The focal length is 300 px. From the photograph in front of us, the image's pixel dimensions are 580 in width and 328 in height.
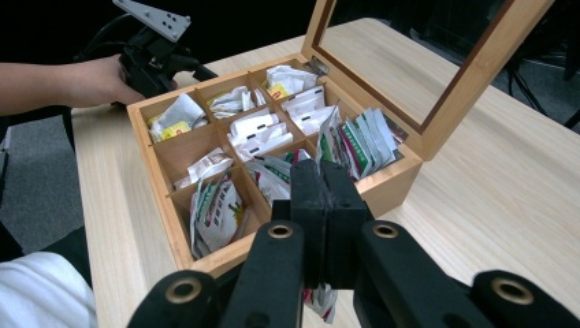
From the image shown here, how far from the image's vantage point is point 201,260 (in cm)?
21.7

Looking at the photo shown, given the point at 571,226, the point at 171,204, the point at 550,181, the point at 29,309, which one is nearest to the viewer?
the point at 171,204

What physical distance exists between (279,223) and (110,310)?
27.5 cm

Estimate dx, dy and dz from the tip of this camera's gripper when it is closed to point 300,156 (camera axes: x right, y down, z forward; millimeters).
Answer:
(2, -13, 176)

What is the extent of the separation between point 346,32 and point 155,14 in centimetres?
27.1

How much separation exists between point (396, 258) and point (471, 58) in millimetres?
236

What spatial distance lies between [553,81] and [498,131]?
65.27 inches

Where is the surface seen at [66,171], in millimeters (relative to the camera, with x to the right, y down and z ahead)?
(-896, 32, 1185)

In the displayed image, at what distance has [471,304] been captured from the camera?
0.049 meters

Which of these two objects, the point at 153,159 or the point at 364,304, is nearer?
the point at 364,304

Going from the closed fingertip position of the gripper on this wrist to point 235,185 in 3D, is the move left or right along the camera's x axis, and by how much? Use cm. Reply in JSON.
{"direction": "left", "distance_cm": 6.1}

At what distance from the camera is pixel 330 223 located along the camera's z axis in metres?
0.079

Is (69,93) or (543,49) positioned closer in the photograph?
(69,93)

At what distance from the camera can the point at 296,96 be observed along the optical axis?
0.345 metres

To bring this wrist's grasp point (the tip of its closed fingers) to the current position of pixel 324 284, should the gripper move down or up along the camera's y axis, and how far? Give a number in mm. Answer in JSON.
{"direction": "down", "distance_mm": 29}

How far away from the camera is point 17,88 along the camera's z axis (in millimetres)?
334

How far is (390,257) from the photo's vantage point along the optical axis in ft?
0.201

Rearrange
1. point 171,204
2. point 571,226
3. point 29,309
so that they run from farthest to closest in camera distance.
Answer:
point 571,226 > point 29,309 > point 171,204

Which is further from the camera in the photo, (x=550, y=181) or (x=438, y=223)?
(x=550, y=181)

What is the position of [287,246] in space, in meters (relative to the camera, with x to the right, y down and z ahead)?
(0.000, 0.018, 0.066)

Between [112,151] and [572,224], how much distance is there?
54.9cm

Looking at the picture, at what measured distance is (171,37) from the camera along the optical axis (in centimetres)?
35.2

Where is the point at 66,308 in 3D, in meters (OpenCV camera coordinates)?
(-0.231, 0.150, 0.306)

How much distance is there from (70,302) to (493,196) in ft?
1.566

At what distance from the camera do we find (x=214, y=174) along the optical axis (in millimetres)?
290

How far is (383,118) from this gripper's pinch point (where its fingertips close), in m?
0.205

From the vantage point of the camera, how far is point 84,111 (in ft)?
1.479
